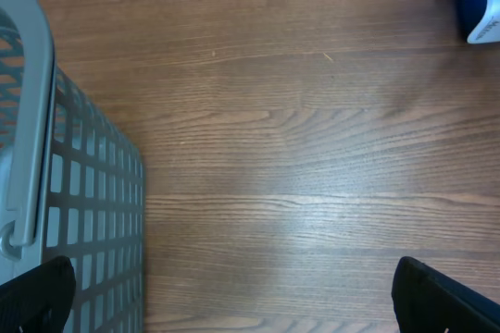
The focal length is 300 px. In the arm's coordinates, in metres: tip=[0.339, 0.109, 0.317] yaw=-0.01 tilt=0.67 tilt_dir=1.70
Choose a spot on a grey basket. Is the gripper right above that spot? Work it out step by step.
Grey basket: pixel (37, 167)
Spot straight below the gripper: (254, 239)
Gap right in the picture ~ -0.105 m
Gap up in the picture ~ 0.044 m
Picture right, in the arm's axes = (cos(yaw), sin(yaw)) = (cos(-0.01), sin(-0.01)) = (1.000, -0.010)
Picture up, in the arm's axes = (-sin(yaw), cos(yaw)) = (0.010, 1.000)
Move = gap right * picture right + gap up * picture up = -0.105 * (1.000, -0.010) + 0.044 * (0.010, 1.000) = (-0.105, 0.045) m
Goal = tip + move = (0.339, 0.109) + (-0.105, 0.045) = (0.234, 0.154) m
Distance to move = sqrt((-0.105)**2 + 0.045**2) = 0.114 m
Lined up (within 0.02 m)? 0.114 >= 0.02, so no
